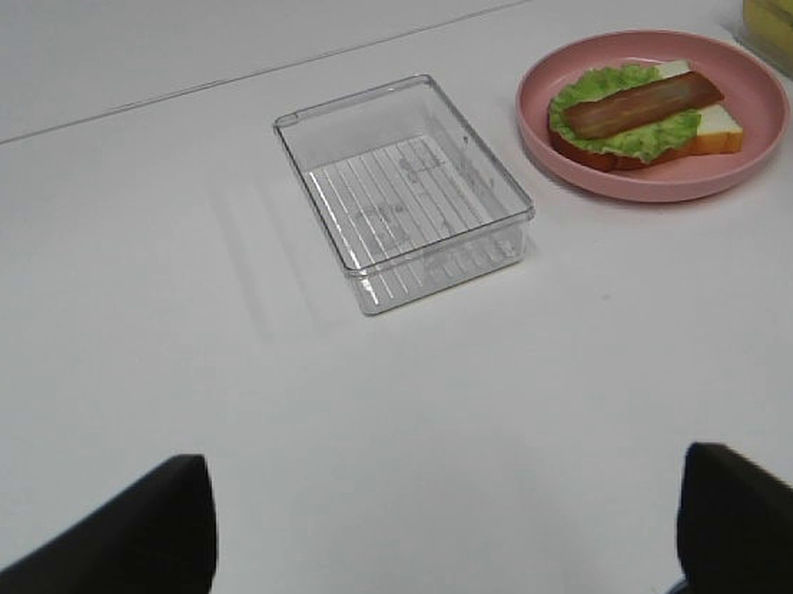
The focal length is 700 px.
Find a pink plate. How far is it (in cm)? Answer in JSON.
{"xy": [755, 96], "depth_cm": 57.9}
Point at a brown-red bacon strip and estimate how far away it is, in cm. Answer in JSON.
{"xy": [647, 103], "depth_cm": 55.8}
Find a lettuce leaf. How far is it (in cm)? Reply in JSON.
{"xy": [647, 142], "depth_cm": 53.6}
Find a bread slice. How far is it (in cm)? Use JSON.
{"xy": [720, 135], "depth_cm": 54.3}
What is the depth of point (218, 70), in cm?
69.8
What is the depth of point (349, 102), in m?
0.561
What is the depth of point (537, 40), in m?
0.695
